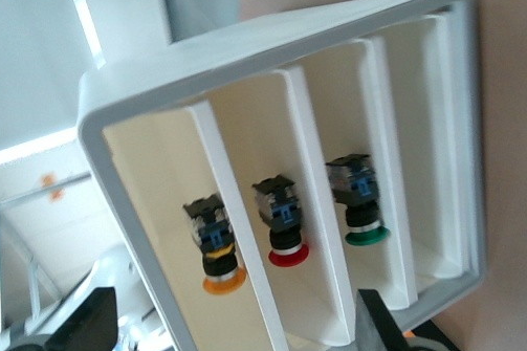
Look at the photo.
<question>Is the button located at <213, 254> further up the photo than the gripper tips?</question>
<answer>Yes.</answer>
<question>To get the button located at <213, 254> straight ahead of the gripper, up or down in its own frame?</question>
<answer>Shift down.</answer>
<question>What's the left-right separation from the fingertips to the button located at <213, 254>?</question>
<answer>29 mm left, approximately.</answer>
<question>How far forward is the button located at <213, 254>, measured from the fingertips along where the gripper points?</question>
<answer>Roughly 159 mm.</answer>
